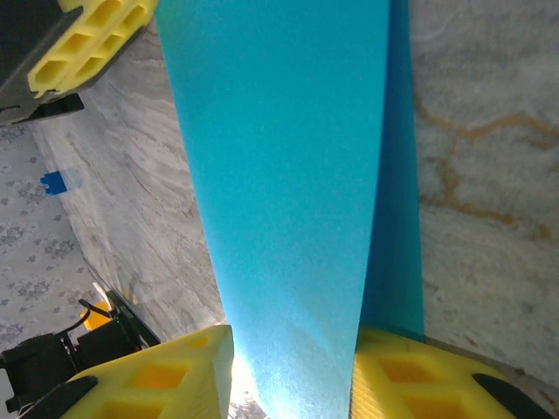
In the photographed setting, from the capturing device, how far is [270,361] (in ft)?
0.482

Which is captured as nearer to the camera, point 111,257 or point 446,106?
point 446,106

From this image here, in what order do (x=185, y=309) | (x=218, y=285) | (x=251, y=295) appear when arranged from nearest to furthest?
(x=251, y=295) < (x=218, y=285) < (x=185, y=309)

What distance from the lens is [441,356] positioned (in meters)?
0.070

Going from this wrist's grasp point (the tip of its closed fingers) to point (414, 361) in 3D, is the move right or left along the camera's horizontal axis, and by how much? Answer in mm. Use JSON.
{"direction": "right", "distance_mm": 27}

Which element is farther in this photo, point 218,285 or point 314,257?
point 218,285

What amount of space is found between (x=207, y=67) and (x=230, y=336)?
0.083 metres

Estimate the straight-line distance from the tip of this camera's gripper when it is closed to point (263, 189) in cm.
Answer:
4.5

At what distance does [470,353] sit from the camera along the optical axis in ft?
0.246

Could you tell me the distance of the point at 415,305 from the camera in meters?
0.081

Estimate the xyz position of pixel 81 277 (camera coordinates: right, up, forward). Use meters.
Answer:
(-0.409, -0.138, 0.696)

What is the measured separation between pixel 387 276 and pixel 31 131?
2.179 ft

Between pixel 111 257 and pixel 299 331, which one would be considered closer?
pixel 299 331

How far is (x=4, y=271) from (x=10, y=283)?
2.6 centimetres

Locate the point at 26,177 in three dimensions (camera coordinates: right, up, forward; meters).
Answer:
(-0.461, 0.059, 0.612)

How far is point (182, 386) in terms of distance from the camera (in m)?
0.062

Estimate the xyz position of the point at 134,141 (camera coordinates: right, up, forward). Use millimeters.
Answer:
(-84, 39, 194)

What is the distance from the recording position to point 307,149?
0.089 m

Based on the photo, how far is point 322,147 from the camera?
0.277 feet

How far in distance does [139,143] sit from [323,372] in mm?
150

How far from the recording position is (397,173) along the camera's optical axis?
0.236 feet

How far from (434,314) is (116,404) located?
0.068m

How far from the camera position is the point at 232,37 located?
0.314 ft

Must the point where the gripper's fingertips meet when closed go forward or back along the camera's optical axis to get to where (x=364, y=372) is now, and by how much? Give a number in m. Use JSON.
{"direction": "back", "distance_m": 0.027}

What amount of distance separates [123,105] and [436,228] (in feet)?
0.578

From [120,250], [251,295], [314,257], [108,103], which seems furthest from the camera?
[120,250]

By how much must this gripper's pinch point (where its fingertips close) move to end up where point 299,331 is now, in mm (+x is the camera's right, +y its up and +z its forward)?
(5, -7, 27)
